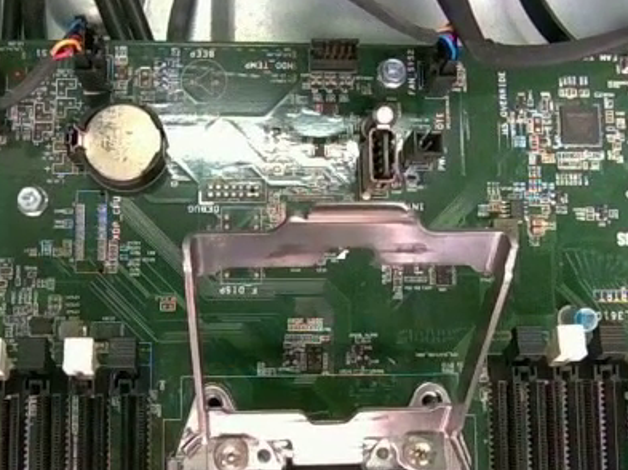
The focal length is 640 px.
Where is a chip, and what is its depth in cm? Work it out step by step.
Location: (579, 119)
Edge pixels: (560, 125), (600, 125)
Apparent size = 600 - 560 = 40 px
Physical size ≈ 1.1 cm
Depth = focal length * physical size / apparent size = 640 * 1.1 / 40 = 17.6 cm
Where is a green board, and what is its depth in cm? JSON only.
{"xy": [553, 151], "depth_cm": 17.2}
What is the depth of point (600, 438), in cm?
16.0
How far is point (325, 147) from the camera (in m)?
0.168
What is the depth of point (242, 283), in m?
0.164
